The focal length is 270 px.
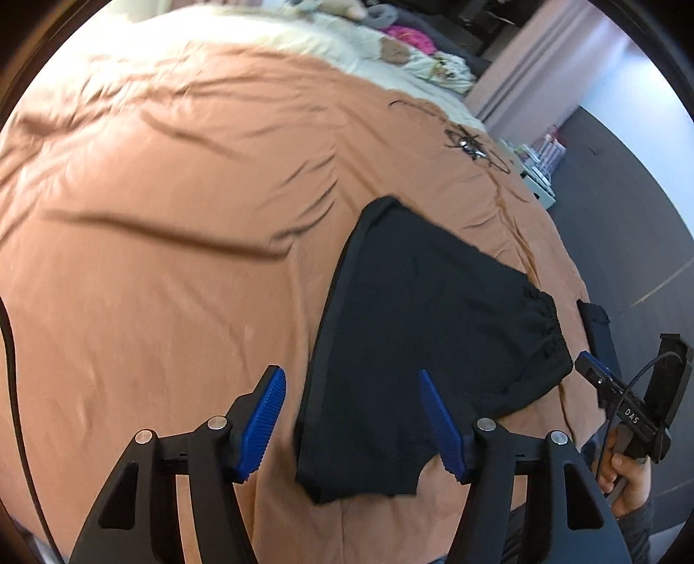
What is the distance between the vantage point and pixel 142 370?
129 millimetres

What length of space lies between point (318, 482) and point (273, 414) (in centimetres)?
7.7

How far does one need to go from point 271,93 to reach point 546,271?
0.635 meters

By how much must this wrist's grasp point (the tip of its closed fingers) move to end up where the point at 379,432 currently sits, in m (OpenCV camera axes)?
(0.020, 0.054, 0.030)

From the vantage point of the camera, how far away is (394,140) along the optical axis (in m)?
0.408

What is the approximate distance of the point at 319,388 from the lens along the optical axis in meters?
0.161

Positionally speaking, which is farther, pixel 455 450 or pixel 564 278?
pixel 564 278

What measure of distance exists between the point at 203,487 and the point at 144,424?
11.8 cm

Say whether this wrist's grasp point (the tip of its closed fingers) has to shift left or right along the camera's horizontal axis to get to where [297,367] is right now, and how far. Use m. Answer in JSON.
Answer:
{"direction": "left", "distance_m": 0.034}

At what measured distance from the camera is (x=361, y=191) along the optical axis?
1.012 ft

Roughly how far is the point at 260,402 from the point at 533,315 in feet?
1.060

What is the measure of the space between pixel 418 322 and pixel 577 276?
0.722 metres

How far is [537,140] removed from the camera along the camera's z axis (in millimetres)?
1188

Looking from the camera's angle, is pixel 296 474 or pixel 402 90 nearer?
pixel 296 474

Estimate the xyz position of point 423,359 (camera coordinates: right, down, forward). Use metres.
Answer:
(0.056, 0.045, 0.192)

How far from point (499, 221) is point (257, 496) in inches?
21.78

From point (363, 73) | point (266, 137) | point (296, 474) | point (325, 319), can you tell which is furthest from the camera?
point (363, 73)

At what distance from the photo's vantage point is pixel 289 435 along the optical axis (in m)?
0.147

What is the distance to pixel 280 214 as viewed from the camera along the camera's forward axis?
0.237 m

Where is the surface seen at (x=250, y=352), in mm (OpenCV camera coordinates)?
(-66, 36, 168)

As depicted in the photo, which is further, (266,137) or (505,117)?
(505,117)

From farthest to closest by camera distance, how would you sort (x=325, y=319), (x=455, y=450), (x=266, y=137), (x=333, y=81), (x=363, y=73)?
(x=363, y=73) → (x=333, y=81) → (x=266, y=137) → (x=325, y=319) → (x=455, y=450)

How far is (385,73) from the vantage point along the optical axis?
0.770m

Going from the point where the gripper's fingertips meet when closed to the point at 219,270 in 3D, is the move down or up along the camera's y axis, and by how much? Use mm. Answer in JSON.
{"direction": "up", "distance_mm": 57}

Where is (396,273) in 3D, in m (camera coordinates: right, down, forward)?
(0.039, -0.021, 0.218)

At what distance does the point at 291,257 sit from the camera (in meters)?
0.216

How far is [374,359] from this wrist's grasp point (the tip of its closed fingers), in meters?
0.055
